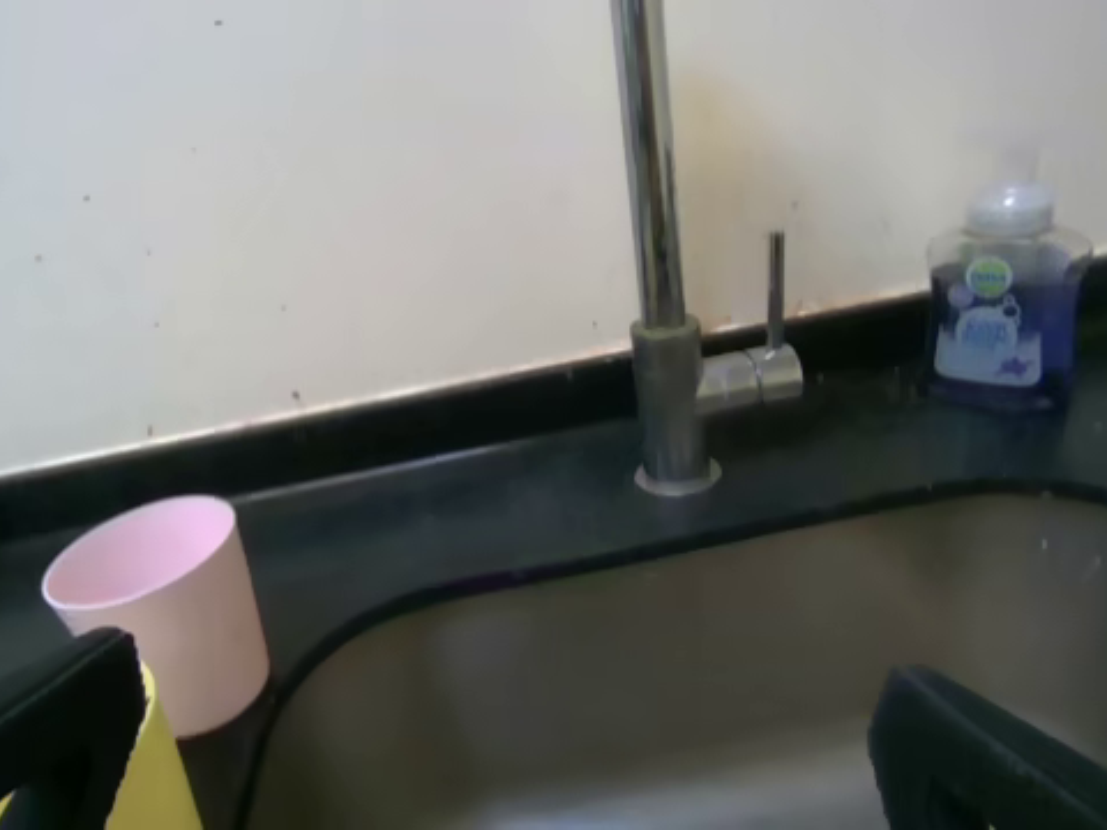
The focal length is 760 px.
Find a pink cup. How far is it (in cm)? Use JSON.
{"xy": [183, 595], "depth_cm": 29.4}
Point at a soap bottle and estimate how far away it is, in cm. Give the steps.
Pixel: (1008, 263)
Edges: (986, 406), (1021, 175)
Size in the image = sqrt((1021 - 986)^2 + (406 - 175)^2) = 234 px
Physical size: about 13.1 cm
Distance from the camera = focal length * physical size / size in the image = 760 * 13.1 / 234 = 42.5 cm
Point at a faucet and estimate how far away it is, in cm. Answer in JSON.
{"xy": [690, 388], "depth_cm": 39.9}
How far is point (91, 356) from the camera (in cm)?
47.7
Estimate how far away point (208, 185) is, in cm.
44.3
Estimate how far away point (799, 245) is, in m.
0.486
